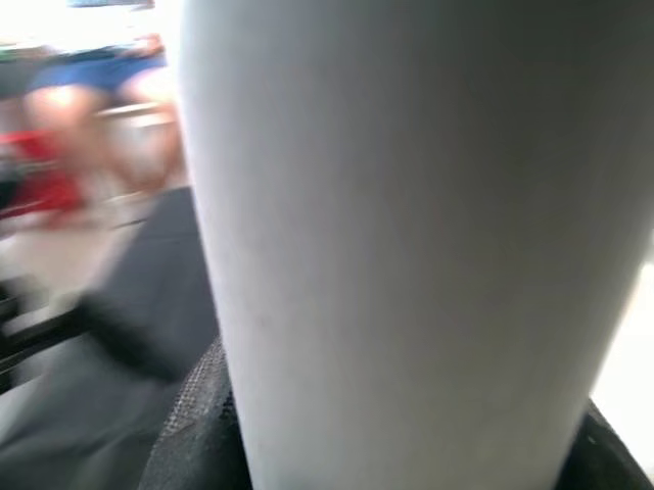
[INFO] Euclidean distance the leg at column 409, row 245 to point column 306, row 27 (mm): 26
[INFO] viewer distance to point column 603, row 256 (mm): 51
